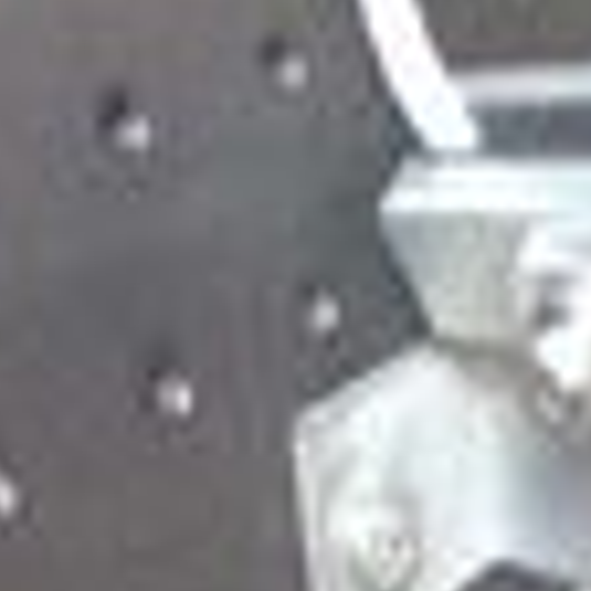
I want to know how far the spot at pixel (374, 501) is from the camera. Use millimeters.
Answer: I'd estimate 150 mm.
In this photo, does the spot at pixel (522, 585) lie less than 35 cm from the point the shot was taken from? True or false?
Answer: True
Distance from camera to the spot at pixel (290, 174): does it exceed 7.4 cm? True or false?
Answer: True
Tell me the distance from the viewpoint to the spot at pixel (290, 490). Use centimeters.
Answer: Roughly 14.7 cm.
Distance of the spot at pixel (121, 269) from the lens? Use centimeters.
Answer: That's 12.9 cm.
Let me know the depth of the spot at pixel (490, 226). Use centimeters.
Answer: The depth is 13.4 cm.
